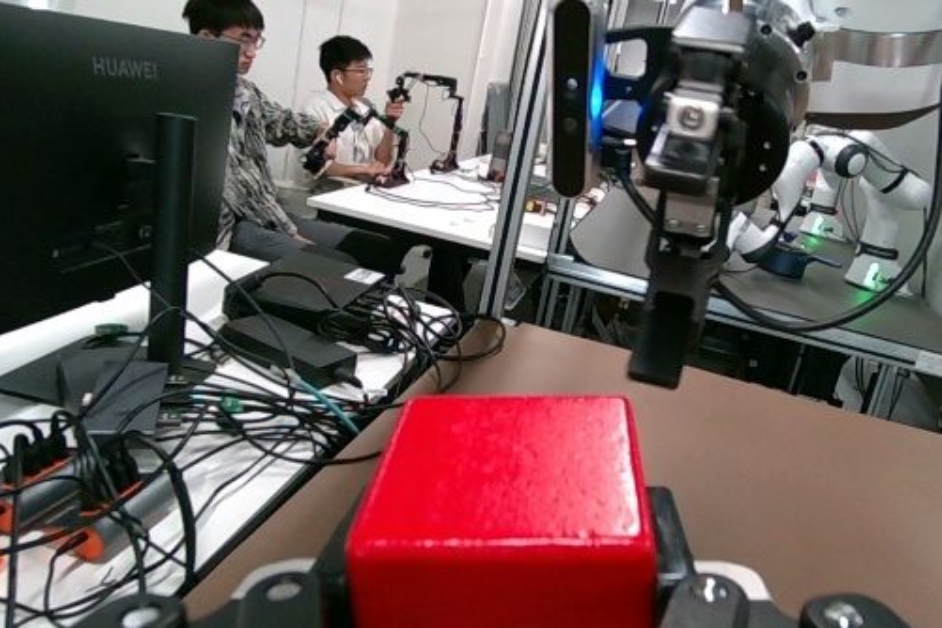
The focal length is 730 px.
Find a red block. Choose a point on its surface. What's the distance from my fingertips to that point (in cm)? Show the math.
Where the fingertips would meet: pixel (515, 524), depth ≈ 16.4 cm
Red block: pixel (502, 542), depth ≈ 11.3 cm
Forward = object depth - fingertip depth = 11.3 - 16.4 = -5.1 cm
Right of the fingertips ≈ 0.1 cm
Down from the fingertips ≈ -1.7 cm
Total distance = sqrt(forward^2 + right^2 + down^2) = sqrt((-5.1)^2 + 0.1^2 + (-1.7)^2) = 5.4 cm
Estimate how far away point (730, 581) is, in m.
0.116
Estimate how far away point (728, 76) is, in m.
0.310
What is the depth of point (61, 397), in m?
0.803
